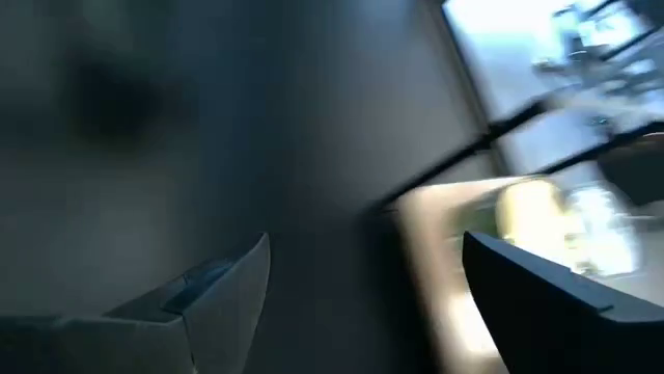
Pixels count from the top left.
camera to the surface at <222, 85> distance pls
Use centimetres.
29.7 centimetres
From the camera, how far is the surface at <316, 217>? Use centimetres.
29.4 centimetres
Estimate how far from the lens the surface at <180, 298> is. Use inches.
2.5 inches
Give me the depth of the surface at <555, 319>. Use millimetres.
67 millimetres
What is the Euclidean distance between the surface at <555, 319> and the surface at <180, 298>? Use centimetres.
7.4 centimetres
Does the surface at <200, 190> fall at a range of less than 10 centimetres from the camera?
no
